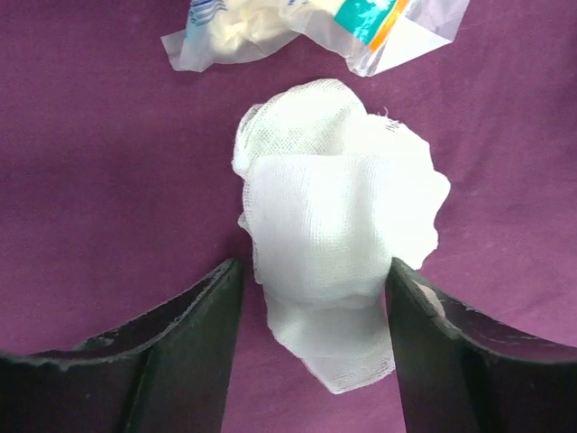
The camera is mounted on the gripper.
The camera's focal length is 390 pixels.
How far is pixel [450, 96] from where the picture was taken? Pixel [450, 96] sits about 149 millimetres away.
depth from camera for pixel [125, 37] The camera is 131 millimetres from pixel [125, 37].
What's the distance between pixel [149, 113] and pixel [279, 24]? ~53 millimetres
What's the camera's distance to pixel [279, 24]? 120 millimetres, roughly.
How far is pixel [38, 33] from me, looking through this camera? Approximately 128 millimetres.
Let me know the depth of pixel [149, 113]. Around 136 millimetres.
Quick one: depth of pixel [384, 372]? Roughly 139 millimetres.
